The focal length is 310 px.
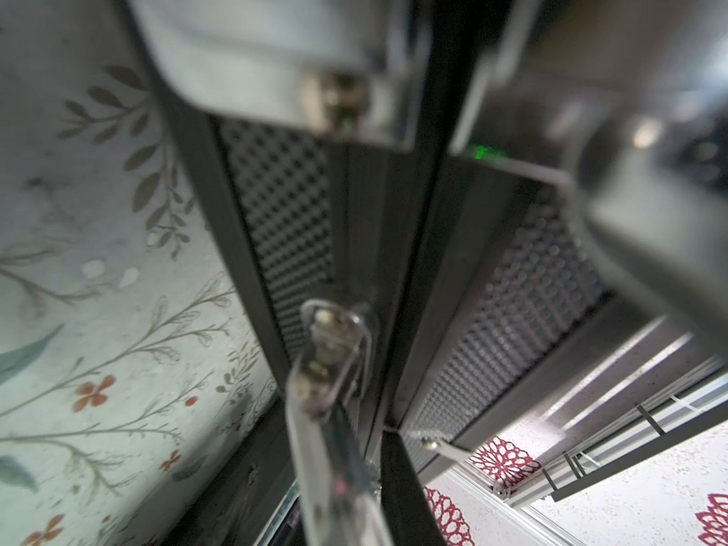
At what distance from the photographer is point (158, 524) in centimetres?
17.8

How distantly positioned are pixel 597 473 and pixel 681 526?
32.3 centimetres

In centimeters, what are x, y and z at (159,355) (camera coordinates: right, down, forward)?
(-8.2, 3.1, 12.6)

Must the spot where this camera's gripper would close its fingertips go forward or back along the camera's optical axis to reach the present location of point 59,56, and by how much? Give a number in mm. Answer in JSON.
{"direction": "back", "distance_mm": 29}

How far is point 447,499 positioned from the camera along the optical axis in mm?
740

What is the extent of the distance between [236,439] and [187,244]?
15.7 centimetres

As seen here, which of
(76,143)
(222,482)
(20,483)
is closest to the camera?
(76,143)

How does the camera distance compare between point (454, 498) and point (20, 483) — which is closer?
point (20, 483)

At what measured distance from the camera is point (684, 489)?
497 mm

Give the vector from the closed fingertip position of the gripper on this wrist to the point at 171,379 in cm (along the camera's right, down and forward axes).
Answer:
(-8.8, -0.6, 4.2)

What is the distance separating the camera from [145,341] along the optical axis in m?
0.118

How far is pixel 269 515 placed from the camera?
0.702 feet

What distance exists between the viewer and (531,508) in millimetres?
742

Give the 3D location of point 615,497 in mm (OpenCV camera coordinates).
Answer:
(494, 411, 587)

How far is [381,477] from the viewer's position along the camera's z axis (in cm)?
7.3

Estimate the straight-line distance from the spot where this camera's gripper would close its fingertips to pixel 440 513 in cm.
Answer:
81.9

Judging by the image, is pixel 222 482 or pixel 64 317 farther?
pixel 222 482

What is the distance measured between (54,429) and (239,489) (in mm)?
147

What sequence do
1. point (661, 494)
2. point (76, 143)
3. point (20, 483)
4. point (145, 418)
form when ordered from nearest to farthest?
point (76, 143)
point (20, 483)
point (145, 418)
point (661, 494)

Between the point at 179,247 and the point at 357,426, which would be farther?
the point at 179,247

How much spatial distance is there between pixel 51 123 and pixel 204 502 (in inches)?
8.95

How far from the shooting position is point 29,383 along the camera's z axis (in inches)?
3.55

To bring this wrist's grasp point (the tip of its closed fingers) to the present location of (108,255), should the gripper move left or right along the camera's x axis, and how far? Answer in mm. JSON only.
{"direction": "left", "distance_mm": 79}

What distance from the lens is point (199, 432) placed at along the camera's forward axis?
0.174 m

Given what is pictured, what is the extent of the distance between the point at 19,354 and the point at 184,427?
0.092 meters

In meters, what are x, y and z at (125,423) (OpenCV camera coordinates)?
(-0.096, 0.057, 0.126)

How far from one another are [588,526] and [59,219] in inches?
39.39
